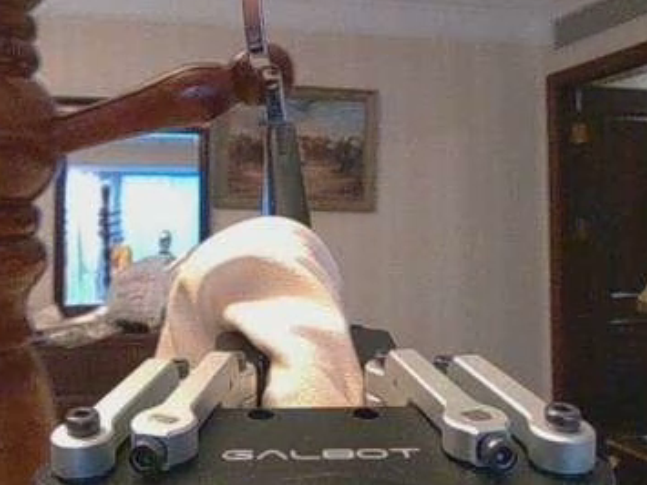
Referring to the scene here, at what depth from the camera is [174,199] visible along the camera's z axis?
3.32 metres

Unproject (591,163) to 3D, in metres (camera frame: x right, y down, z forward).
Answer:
(1.368, -0.415, 3.797)

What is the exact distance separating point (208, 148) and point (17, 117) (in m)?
3.11

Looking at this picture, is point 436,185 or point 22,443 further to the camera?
point 436,185

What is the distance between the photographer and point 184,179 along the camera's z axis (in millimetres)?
3329

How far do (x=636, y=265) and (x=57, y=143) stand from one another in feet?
12.11

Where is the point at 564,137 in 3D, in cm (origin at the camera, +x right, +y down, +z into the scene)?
(124.5, -55.3, 382.7)

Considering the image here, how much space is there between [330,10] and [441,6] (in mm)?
614

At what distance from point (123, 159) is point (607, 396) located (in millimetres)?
2616

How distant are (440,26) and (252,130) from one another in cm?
116.5

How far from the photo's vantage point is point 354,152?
142.04 inches

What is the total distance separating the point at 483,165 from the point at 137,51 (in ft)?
6.11

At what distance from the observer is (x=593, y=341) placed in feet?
12.31

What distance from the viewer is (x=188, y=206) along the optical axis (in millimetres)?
3338

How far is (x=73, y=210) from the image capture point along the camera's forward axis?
3.17 m

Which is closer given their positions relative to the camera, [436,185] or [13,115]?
[13,115]

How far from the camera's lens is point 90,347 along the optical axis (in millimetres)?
2773

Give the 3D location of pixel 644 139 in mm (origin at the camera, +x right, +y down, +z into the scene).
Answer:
(1539, -504, 3568)

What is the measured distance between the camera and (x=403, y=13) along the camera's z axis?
367.2cm

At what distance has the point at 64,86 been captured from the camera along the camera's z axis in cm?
317.9

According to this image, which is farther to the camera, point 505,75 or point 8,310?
point 505,75
